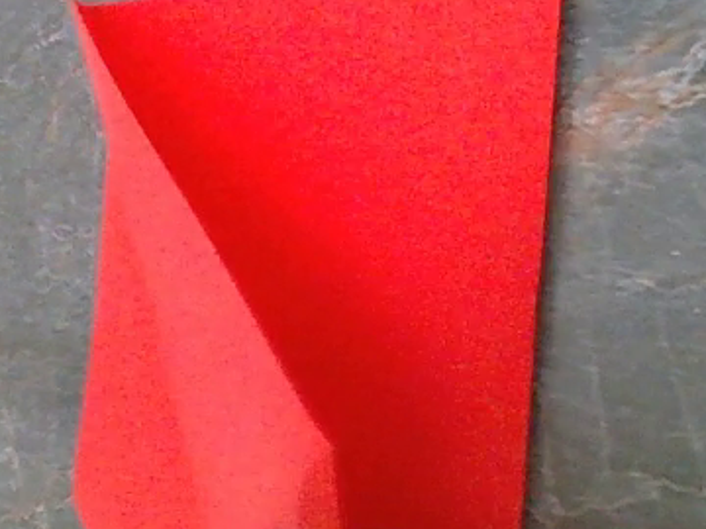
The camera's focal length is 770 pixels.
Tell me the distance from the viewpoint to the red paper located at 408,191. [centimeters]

In this image, the depth of the red paper located at 408,191 is roughly 11.0 cm.

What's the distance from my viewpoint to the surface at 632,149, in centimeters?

From the viewpoint of this photo, the surface at 632,149 is 9.7 cm away.

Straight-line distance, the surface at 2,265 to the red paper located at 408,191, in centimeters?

As the crow flies, the surface at 2,265 to the red paper located at 408,191 is 11.7 cm.

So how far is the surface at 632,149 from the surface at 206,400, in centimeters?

The Euclidean distance from the surface at 632,149 to the surface at 206,400 measures 7.5 cm.

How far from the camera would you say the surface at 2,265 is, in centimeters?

The distance from the camera to the surface at 2,265 is 18.0 cm.

